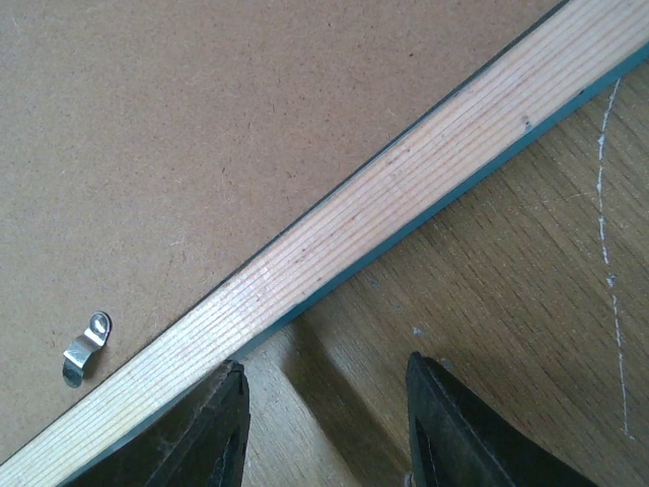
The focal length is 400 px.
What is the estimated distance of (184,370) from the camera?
112 millimetres

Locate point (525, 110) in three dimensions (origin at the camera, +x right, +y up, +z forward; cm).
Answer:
(4.4, 3.0, 8.7)

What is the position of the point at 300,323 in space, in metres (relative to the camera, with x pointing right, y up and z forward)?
(-0.007, -0.021, 0.107)

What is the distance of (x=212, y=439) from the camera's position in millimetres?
73

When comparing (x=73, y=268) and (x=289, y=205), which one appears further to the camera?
(x=73, y=268)

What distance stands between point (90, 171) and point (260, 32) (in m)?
0.069

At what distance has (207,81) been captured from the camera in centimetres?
11.2

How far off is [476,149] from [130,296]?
0.107 meters

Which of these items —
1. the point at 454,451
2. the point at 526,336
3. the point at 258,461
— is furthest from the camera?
the point at 258,461

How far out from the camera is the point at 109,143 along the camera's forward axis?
0.405ft

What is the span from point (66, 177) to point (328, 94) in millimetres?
91

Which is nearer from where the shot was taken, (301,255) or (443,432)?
(443,432)

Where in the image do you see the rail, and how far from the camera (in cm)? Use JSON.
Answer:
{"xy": [335, 244], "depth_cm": 9.9}

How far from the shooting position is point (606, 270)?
8.5 cm

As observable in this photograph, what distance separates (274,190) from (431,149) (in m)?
0.041

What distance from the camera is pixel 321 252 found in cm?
10.0

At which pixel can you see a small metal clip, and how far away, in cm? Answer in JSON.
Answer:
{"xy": [84, 348], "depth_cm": 12.5}

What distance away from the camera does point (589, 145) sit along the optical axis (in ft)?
0.283

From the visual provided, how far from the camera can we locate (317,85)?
10.3 cm
